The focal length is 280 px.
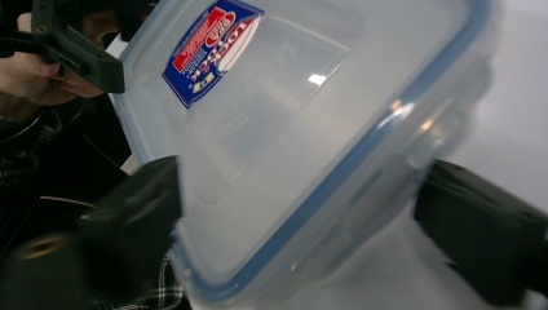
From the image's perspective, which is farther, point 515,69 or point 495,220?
point 515,69

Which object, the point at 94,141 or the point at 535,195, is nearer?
the point at 535,195

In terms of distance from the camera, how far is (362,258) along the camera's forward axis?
0.417 ft

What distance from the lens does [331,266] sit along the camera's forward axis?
132mm

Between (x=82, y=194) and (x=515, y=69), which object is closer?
(x=515, y=69)

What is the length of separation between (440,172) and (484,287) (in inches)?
1.18

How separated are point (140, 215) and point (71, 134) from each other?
367 mm

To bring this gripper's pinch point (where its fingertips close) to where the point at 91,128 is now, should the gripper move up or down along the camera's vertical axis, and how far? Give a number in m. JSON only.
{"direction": "up", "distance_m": 0.044}

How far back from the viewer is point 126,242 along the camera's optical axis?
0.214 ft

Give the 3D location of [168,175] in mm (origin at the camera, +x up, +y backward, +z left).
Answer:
(-6, -85, 32)

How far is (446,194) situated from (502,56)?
9.4 cm

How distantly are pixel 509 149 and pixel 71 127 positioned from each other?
1.374 feet

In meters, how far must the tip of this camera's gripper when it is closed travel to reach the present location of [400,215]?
0.053

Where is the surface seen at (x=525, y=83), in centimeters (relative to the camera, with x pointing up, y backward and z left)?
(3.0, -11.7, -10.5)

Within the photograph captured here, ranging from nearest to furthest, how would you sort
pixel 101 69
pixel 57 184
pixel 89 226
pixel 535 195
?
pixel 89 226, pixel 535 195, pixel 101 69, pixel 57 184

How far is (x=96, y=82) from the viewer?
0.510ft

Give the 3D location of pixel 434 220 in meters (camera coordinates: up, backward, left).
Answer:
(-0.019, -0.079, -0.046)

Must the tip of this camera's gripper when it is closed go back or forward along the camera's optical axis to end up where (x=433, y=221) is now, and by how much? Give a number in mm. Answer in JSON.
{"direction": "back", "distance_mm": 32}

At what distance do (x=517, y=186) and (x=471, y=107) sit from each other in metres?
0.038

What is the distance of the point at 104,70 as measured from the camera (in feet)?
0.499

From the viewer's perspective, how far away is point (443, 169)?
7.9 cm

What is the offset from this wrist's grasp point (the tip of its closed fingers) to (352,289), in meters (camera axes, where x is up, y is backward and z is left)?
(-0.054, -0.012, -0.026)

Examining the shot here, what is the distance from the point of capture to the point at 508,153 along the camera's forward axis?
11.1 cm

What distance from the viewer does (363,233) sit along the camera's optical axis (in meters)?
0.123

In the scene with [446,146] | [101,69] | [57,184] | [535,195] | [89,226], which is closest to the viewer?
[89,226]

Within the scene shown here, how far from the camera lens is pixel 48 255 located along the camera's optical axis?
56 mm
